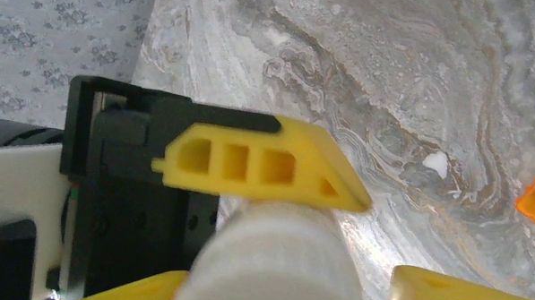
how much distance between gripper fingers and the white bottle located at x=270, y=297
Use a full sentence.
Right now, the white bottle located at x=270, y=297 is 3.7 cm from the gripper tips.
